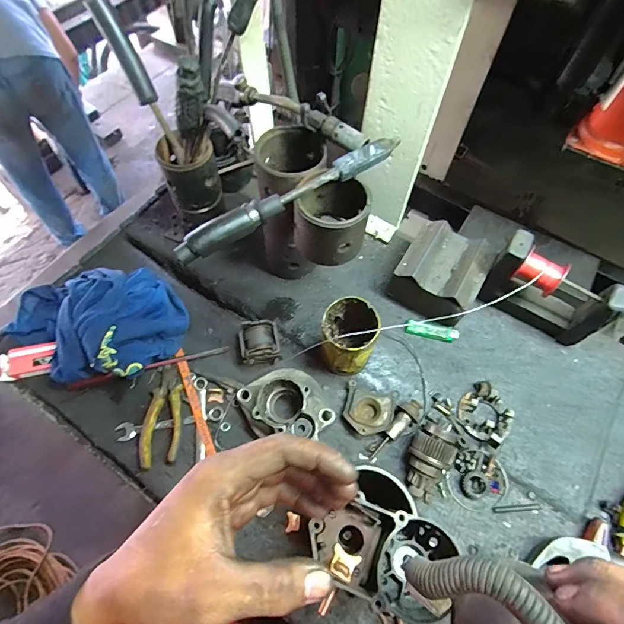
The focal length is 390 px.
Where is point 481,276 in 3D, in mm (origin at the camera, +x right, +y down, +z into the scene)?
(254, -54, 580)

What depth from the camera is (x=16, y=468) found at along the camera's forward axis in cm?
132.9

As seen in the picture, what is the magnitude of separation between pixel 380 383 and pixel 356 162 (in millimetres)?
316

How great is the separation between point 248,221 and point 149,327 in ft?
0.870

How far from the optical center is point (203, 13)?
43.5 cm

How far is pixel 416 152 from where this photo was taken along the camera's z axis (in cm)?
71.2

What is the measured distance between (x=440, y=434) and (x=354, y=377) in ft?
0.476

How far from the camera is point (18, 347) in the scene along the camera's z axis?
0.588 m

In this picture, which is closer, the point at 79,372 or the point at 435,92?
the point at 79,372

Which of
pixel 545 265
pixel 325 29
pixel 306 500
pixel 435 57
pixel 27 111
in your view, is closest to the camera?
pixel 306 500

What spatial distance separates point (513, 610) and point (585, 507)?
47.5 centimetres

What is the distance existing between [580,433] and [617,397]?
9.0 cm

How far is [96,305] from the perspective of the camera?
0.527 meters

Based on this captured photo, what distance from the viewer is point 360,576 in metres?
0.308

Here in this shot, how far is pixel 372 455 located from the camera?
0.530m

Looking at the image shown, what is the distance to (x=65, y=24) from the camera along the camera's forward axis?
68.24 inches

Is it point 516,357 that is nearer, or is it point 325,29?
point 516,357

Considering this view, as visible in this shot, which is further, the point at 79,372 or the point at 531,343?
the point at 531,343

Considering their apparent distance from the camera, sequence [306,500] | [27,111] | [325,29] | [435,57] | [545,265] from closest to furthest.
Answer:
[306,500] → [545,265] → [435,57] → [27,111] → [325,29]

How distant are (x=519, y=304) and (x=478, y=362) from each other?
0.388 ft

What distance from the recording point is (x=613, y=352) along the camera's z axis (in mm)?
610

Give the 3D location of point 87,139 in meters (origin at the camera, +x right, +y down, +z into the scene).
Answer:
(-0.906, -0.695, 1.563)

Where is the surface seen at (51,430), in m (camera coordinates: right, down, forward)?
(-0.917, 0.419, 1.366)
